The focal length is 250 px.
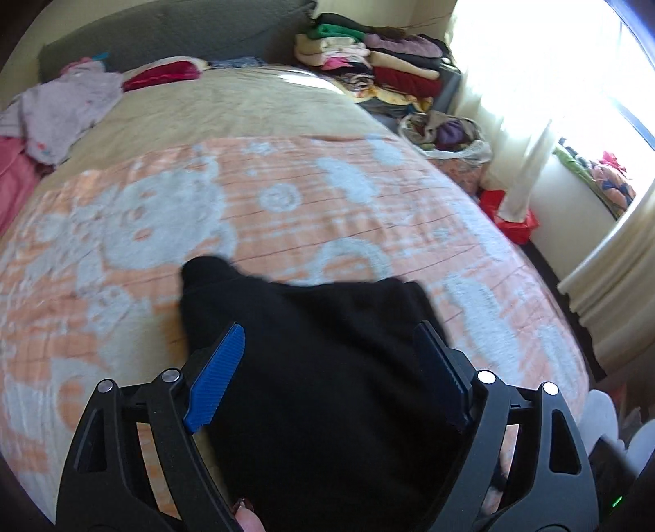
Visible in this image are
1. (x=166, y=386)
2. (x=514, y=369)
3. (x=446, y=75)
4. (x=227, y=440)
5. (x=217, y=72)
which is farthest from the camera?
(x=446, y=75)

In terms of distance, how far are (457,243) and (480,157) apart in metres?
1.14

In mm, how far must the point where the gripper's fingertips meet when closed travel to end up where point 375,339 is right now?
63

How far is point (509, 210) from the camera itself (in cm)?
111.7

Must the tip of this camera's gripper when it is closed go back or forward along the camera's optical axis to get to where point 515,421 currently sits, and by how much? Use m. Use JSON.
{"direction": "back", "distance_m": 0.079}

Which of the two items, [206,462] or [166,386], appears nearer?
[166,386]

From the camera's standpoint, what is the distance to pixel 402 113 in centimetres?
136.1

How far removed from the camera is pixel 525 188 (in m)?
1.02

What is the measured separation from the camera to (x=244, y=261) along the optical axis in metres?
0.27

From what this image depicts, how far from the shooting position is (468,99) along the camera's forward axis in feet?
4.09

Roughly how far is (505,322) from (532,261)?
1.39m

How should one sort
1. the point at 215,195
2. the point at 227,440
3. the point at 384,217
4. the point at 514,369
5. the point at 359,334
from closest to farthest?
the point at 227,440, the point at 359,334, the point at 514,369, the point at 215,195, the point at 384,217

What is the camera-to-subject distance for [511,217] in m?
1.12

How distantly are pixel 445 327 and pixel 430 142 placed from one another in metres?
1.26

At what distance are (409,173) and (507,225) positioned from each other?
104.9 centimetres

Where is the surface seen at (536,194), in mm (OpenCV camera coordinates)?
(1207, -382, 1039)

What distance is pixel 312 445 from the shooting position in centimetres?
11.9

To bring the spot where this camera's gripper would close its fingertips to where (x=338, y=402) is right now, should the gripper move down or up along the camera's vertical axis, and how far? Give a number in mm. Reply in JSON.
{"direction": "down", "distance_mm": 54}

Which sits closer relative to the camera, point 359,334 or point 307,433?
point 307,433

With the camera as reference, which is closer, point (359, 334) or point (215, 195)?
point (359, 334)

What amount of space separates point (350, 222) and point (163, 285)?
243 mm

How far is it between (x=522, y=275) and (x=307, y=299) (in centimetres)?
38.5

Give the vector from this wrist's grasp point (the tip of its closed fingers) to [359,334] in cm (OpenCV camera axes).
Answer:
(2.4, 1.9, 4.7)

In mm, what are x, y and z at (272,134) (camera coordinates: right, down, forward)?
(-120, -279, 498)

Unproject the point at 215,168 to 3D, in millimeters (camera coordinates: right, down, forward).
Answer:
(-183, -152, 368)

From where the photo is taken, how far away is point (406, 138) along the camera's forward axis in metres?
1.23

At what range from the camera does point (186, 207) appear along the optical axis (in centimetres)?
29.9
